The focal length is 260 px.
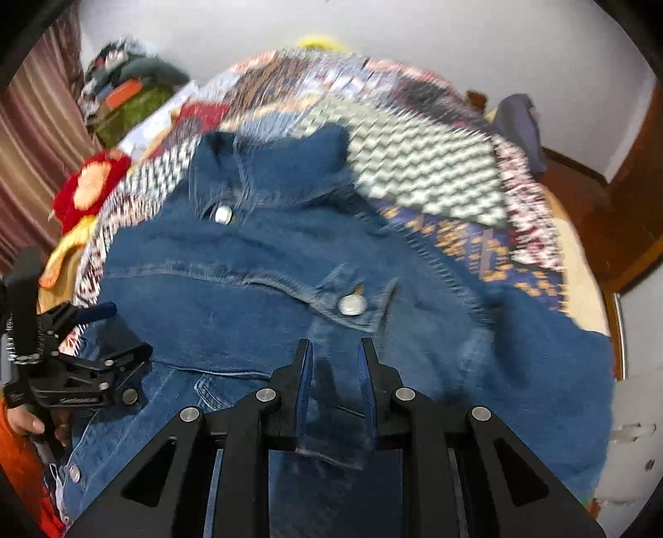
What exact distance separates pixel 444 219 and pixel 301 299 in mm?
161

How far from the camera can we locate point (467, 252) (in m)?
0.214

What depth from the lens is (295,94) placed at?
42.6 cm

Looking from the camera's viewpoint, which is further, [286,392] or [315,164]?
[315,164]

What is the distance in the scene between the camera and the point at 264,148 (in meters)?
0.243

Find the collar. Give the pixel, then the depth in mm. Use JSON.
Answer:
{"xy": [293, 165], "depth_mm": 231}

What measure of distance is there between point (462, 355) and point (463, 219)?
0.458 feet

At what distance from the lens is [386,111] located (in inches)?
12.55

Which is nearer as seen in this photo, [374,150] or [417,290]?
[417,290]

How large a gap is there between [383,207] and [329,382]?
0.173 meters

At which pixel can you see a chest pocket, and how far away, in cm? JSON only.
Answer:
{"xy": [352, 305], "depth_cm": 18.2}

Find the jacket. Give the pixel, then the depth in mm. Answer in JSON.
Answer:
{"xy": [257, 290], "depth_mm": 200}

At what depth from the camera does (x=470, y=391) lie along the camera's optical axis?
0.142 meters

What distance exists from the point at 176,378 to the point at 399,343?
7.23 inches

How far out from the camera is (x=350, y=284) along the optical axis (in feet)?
0.632

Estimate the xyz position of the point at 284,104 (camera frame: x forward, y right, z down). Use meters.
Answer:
(0.335, -0.080, -0.283)

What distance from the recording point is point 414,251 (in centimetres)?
21.1

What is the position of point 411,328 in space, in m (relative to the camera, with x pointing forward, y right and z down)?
(0.186, 0.059, 0.038)

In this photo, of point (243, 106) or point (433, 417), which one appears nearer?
point (433, 417)

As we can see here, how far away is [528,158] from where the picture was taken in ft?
2.938

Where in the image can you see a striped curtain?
(33, 157)
